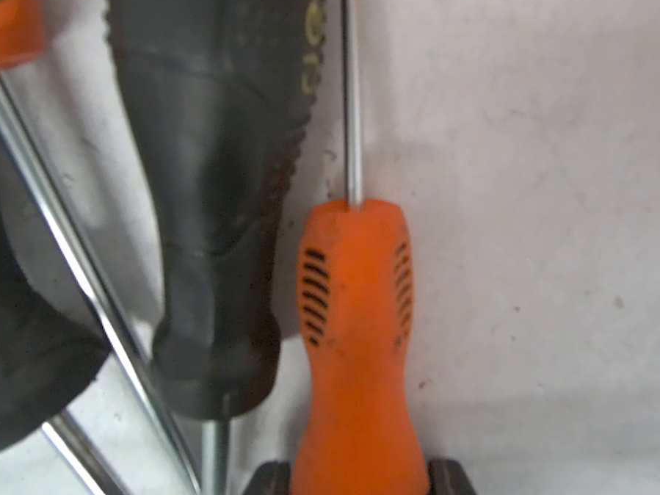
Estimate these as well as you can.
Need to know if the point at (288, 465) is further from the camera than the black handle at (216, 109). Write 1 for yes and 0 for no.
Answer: 1
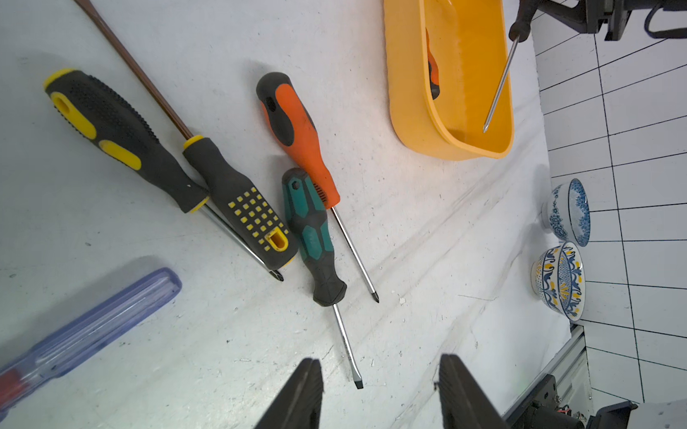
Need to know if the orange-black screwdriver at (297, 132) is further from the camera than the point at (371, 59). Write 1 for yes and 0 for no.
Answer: 0
